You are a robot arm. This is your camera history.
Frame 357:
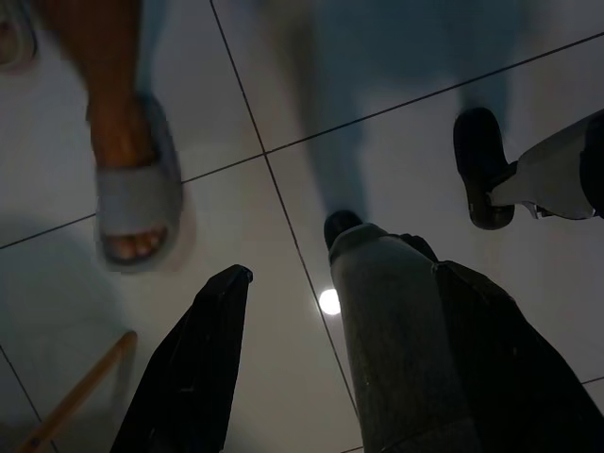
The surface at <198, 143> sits 58 cm from the camera.
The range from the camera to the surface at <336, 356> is 67 cm.
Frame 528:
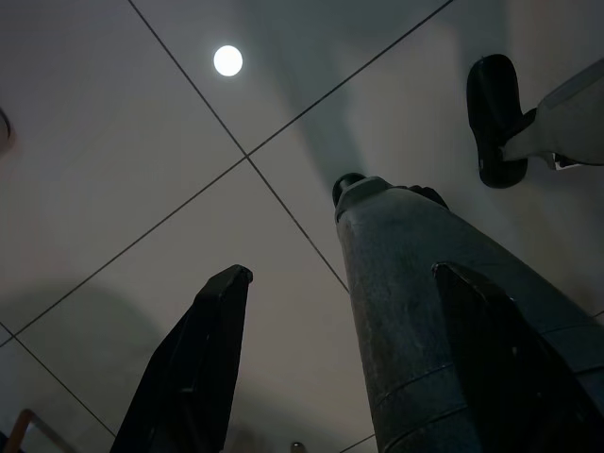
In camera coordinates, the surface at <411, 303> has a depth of 13 cm.
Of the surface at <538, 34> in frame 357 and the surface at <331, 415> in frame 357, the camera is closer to the surface at <538, 34> in frame 357.
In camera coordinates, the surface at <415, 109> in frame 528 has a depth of 57 cm.
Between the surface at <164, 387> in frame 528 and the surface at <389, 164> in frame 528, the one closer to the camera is the surface at <164, 387> in frame 528.
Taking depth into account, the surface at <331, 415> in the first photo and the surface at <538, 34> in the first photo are 70 cm apart.
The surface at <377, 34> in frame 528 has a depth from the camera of 54 cm.
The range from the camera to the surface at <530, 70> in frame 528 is 56 cm.
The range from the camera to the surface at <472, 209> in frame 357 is 60 cm.
